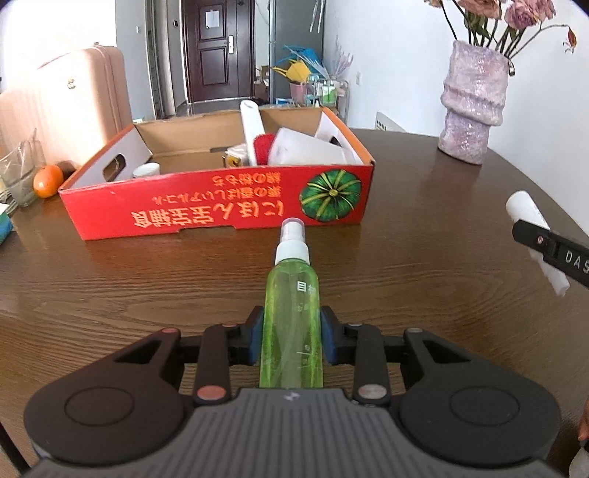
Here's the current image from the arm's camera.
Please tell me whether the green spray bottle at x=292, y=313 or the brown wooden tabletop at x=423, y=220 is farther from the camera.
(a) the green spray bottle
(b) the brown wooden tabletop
(b)

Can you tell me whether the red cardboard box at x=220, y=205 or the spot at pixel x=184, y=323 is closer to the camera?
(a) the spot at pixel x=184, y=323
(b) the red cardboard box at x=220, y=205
(a)

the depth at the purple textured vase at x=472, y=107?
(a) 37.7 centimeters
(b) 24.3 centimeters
(a)

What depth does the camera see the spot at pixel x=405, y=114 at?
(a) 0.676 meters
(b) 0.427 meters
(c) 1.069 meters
(c)

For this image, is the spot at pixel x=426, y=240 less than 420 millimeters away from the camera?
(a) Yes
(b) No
(a)

